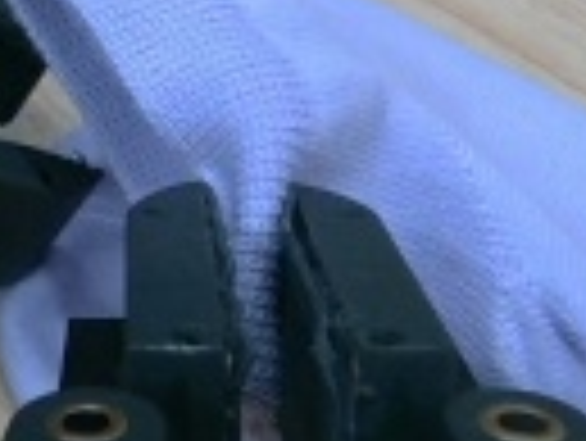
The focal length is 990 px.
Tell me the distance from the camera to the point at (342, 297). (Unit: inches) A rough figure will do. 3
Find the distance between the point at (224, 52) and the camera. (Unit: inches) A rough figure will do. 4
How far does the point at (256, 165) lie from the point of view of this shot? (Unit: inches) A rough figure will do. 4
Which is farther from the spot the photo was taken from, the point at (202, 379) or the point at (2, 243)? point at (2, 243)
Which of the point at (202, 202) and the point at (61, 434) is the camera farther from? point at (202, 202)
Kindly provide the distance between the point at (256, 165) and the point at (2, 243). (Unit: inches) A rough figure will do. 2
